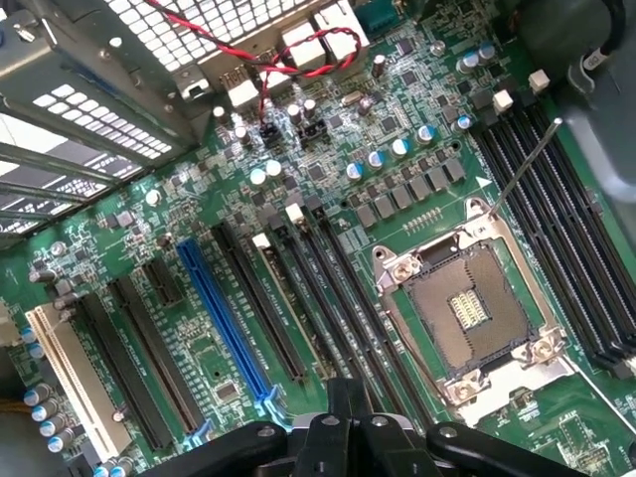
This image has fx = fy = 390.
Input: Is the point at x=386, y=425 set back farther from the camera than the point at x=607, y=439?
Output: no
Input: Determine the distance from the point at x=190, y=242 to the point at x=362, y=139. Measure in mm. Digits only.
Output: 105
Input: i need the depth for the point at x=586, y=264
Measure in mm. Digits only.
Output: 203
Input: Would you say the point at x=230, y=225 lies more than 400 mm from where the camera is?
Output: no
